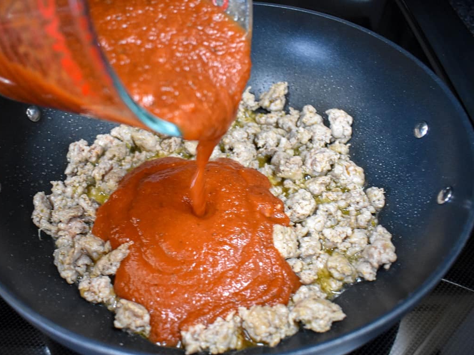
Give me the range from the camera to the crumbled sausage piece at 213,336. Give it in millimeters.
432
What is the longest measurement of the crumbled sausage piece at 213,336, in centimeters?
3.4
